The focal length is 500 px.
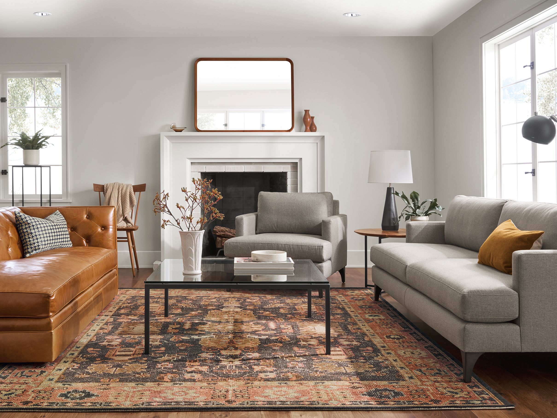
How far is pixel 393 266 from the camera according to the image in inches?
133

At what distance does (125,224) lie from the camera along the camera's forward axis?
514cm

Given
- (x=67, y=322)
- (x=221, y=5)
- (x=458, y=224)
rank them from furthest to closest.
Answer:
(x=221, y=5)
(x=458, y=224)
(x=67, y=322)

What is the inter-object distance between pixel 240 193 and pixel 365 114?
1.68 metres

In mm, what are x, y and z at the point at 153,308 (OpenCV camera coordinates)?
(-909, 720, 3573)

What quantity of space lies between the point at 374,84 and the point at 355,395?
416cm

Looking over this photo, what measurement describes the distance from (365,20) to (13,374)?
4.34 metres

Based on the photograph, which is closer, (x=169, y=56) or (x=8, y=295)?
(x=8, y=295)

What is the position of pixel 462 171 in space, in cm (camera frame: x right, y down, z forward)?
(181, -37, 497)

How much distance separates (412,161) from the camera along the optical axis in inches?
222

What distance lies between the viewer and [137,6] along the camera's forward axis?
4425 mm

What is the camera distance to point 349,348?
2.77 metres

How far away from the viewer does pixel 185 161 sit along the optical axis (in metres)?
5.47

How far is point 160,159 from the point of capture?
5384 mm

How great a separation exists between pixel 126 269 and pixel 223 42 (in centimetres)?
274

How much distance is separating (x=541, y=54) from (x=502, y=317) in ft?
8.30

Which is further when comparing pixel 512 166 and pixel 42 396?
pixel 512 166

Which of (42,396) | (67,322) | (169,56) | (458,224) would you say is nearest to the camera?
(42,396)

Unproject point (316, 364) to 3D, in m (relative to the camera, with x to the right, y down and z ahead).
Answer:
(0.19, 0.78, 2.51)

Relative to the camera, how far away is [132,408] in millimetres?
1986

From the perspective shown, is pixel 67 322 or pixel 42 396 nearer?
pixel 42 396

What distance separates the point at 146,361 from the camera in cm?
250

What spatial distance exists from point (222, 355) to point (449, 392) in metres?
1.13
